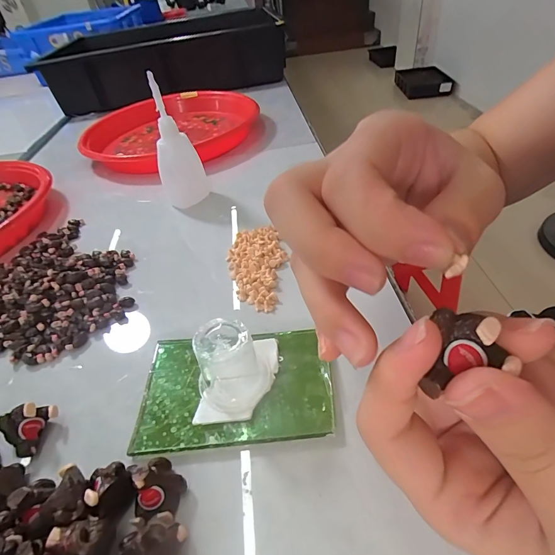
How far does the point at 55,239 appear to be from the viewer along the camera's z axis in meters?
0.33

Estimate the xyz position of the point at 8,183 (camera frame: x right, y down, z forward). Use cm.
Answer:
(-32.3, -11.3, 42.2)

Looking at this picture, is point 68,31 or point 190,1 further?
point 190,1

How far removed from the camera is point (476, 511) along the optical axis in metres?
0.10

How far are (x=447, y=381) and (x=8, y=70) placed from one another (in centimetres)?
129.1

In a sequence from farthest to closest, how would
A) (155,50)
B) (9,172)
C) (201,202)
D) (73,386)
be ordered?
1. (155,50)
2. (9,172)
3. (201,202)
4. (73,386)

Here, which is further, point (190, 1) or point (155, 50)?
point (190, 1)

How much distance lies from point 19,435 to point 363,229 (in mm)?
194

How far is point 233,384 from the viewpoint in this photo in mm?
187

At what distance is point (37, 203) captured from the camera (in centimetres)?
33.6

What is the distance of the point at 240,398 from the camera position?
0.18 m

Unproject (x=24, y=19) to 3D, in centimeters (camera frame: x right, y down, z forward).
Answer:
(-88.0, -89.8, 122.2)

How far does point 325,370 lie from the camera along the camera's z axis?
19.0cm

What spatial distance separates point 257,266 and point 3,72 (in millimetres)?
1137

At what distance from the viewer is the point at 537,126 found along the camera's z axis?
0.26 m

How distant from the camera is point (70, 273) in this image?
268mm

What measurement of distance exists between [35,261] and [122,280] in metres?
0.09

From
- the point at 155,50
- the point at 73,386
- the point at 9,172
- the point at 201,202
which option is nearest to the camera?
the point at 73,386

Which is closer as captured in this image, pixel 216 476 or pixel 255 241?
pixel 216 476

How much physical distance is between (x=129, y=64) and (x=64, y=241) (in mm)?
445

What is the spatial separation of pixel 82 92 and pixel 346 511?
767 millimetres

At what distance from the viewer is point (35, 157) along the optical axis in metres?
0.51

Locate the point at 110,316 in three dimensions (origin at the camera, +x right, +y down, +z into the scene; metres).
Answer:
(-0.116, 0.027, 0.244)
